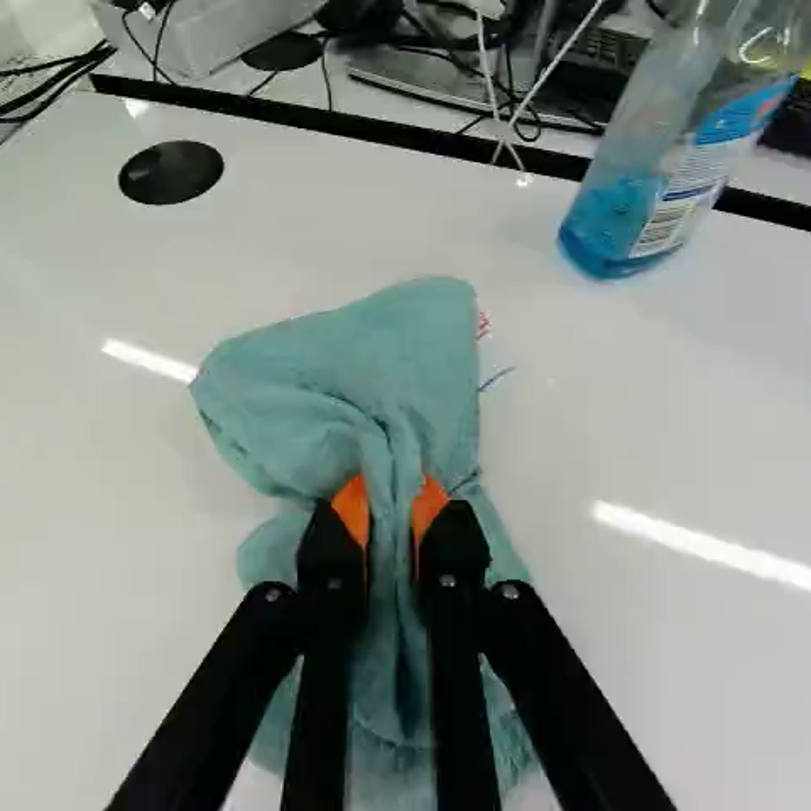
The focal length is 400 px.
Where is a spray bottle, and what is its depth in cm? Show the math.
Pixel: (676, 163)
Endpoints: (621, 94), (739, 158)
Size in the image = √((739 - 621)² + (158 - 94)²) = 134 px
Real size ≈ 7.8 cm
Distance = focal length × real size / size in the image = 400 × 7.8 / 134 = 23.3 cm
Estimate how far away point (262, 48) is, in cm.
43.5
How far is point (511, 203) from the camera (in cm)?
33.2
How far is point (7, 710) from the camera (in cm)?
17.6
